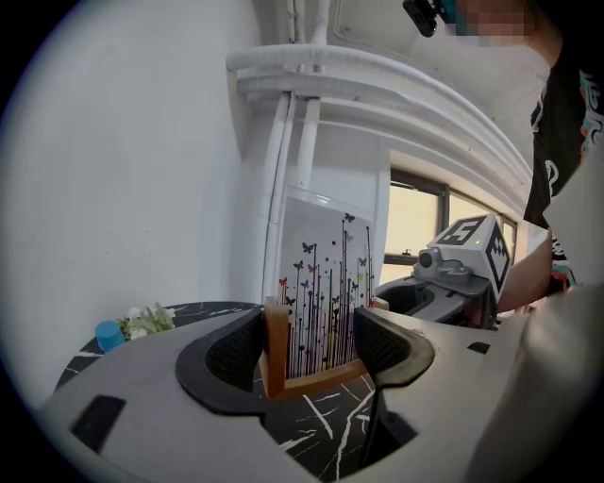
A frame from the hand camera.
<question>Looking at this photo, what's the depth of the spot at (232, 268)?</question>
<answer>958 mm.</answer>
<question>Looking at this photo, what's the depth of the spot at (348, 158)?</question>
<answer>920 mm.</answer>
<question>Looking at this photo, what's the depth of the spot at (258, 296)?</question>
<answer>777 mm.</answer>
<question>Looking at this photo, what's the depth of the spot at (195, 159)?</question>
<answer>514 mm.</answer>
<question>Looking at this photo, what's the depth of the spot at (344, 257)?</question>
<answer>97 mm.</answer>
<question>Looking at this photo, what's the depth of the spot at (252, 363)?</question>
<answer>66 mm.</answer>
